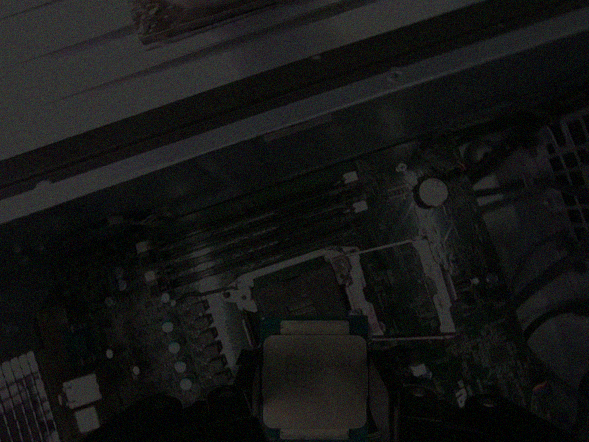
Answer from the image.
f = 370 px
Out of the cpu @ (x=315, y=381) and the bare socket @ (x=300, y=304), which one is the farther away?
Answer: bare socket
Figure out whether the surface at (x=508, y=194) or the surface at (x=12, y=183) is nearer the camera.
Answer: surface at (x=12, y=183)
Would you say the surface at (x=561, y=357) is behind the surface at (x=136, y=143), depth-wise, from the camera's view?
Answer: Yes.
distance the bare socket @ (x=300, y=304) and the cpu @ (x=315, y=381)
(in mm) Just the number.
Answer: 114
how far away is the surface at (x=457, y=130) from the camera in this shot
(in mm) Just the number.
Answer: 279
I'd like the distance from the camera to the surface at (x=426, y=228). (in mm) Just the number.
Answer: 263
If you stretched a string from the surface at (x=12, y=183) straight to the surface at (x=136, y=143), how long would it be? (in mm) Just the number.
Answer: 42
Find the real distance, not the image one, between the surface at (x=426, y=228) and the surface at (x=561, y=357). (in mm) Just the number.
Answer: 144
